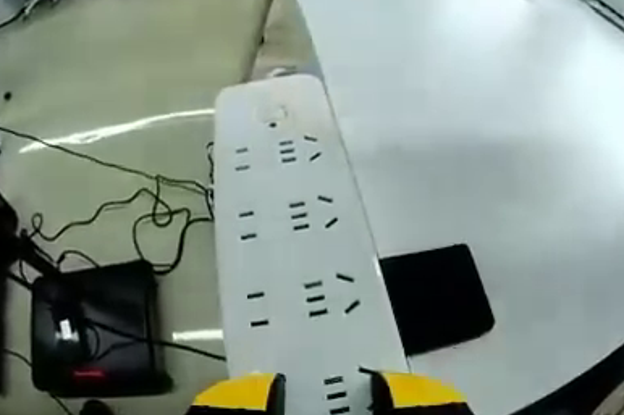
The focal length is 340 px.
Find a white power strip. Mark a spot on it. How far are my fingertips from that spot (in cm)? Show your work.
Where the fingertips would meet: pixel (315, 347), depth: about 12.4 cm
White power strip: pixel (304, 302), depth: about 14.0 cm
Forward = object depth - fingertip depth = 14.0 - 12.4 = 1.6 cm
Right of the fingertips: about -0.5 cm
Down from the fingertips: about -1.4 cm
Distance = sqrt(forward^2 + right^2 + down^2) = sqrt(1.6^2 + (-0.5)^2 + (-1.4)^2) = 2.2 cm
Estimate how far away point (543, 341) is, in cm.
15.0
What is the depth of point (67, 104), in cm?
125.6
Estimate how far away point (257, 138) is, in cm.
18.9
